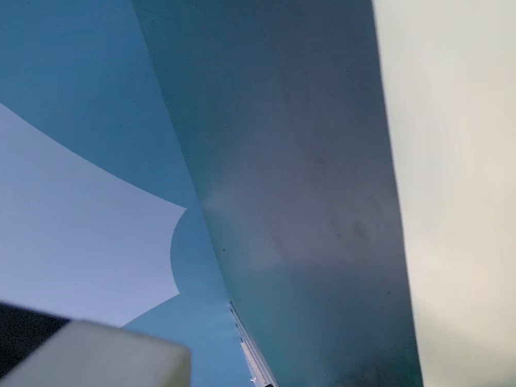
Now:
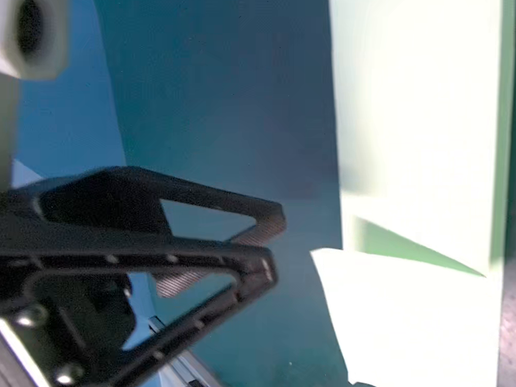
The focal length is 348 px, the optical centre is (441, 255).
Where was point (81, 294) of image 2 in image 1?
moved
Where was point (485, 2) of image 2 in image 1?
out of view
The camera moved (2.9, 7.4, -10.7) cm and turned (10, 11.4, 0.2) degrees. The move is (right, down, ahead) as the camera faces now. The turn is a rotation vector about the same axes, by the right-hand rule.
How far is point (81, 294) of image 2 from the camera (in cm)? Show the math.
Same point in image 1: it moved, so can't triangulate
Depth by eye ≈ 11.4 cm
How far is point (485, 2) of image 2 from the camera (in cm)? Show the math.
Same point in image 1: out of view, so can't triangulate
Depth by eye ≈ 12.7 cm
